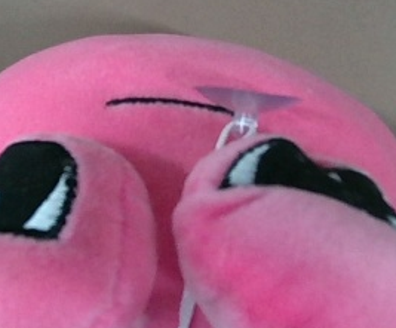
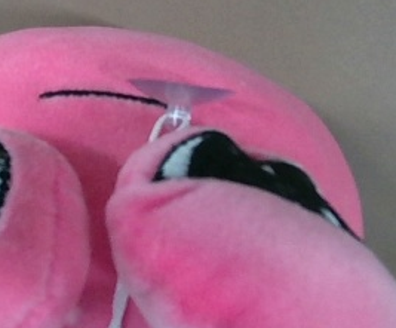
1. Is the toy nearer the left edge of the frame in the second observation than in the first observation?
Yes
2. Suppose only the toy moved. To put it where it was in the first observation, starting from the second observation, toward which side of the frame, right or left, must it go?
Right
